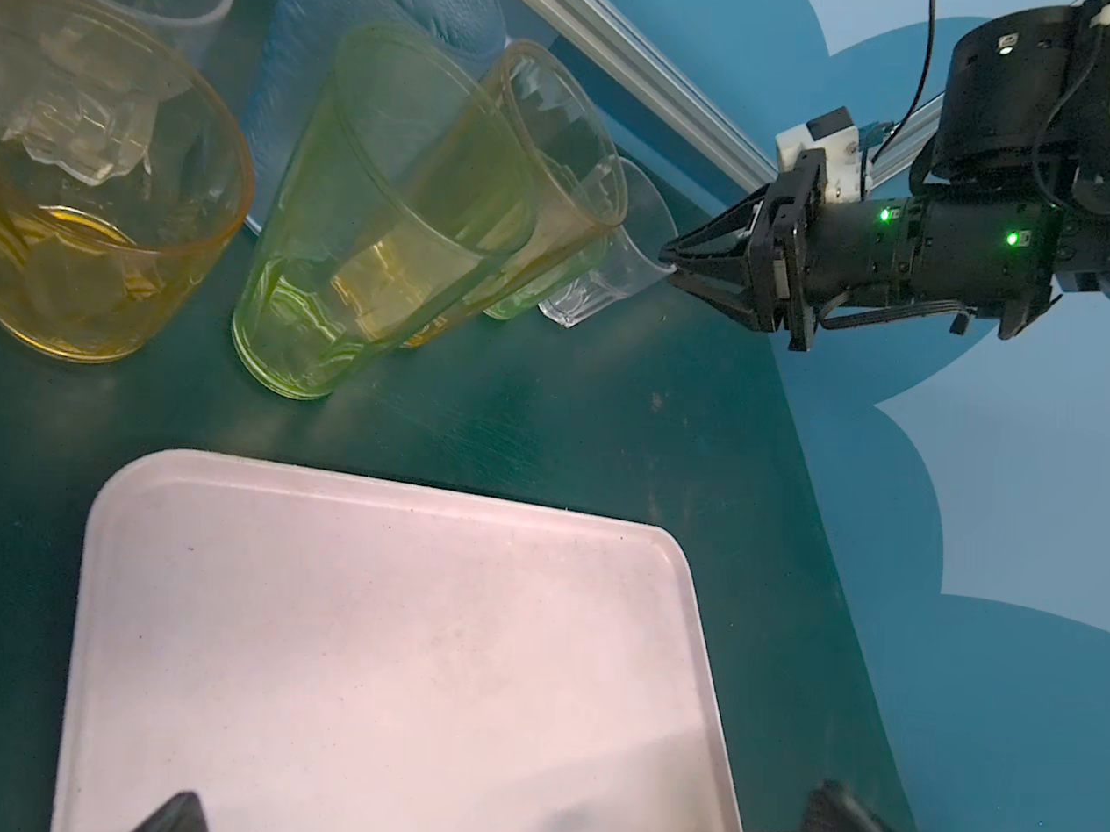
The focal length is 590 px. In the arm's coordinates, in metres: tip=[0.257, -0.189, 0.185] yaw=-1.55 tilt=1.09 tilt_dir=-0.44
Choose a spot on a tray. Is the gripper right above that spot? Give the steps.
Tray: pixel (412, 671)
Spot straight below the gripper: (189, 800)
Gap right in the picture ≈ 0.088 m
Gap up in the picture ≈ 0.049 m
Picture right, in the arm's axes = (cos(yaw), sin(yaw)) = (cos(-1.55), sin(-1.55)) = (0.021, -1.000)
Picture up, in the arm's axes = (-sin(yaw), cos(yaw)) = (1.000, 0.021)
Move = gap right × picture right + gap up × picture up = 0.088 × (0.021, -1.000) + 0.049 × (1.000, 0.021) = (0.051, -0.087) m
Goal = tip + move = (0.257, -0.189) + (0.051, -0.087) = (0.308, -0.276) m
Length of the move = √(0.051² + (-0.087)²) = 0.101 m
Lined up (within 0.02 m)? 0.101 ≥ 0.02, so no
